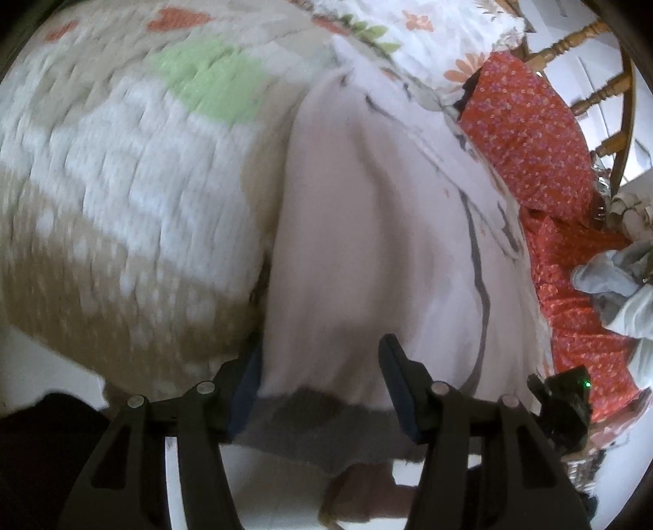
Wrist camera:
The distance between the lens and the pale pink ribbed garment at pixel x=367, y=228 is 14 cm.
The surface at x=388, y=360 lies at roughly 10 cm from the camera.
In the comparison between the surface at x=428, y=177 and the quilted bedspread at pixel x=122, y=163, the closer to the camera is the quilted bedspread at pixel x=122, y=163.
